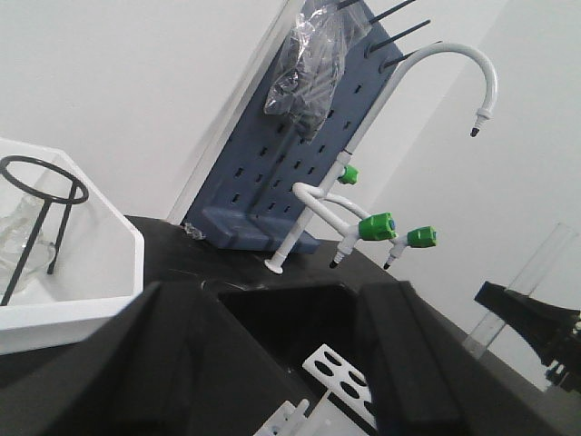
<question>Need depth of the spot at (491, 15) from the camera. I need it in mm.</question>
<answer>1332 mm from the camera.</answer>
<question>How far is it from the spot at (491, 15) over to the spot at (24, 141), in mm?</question>
<answer>Looks like 1313 mm.</answer>
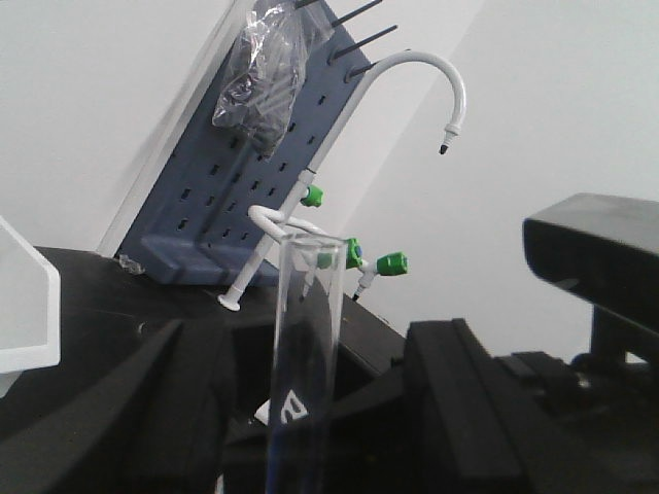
<question>Need depth of the spot at (628, 152) from the camera. I need it in mm.</question>
<answer>1280 mm from the camera.</answer>
<question>How far is it from the spot at (628, 152) over to the spot at (437, 279), in mm?</question>
<answer>Looks like 583 mm.</answer>
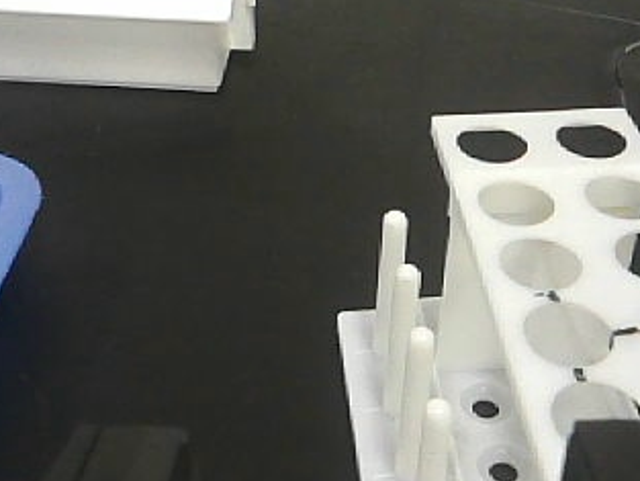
<question>Need depth of the spot at (553, 27) from the camera. I need it in mm.</question>
<answer>590 mm from the camera.</answer>
<question>How far is it from the spot at (553, 27) over to the spot at (577, 152), in mm?</question>
<answer>Looks like 284 mm.</answer>
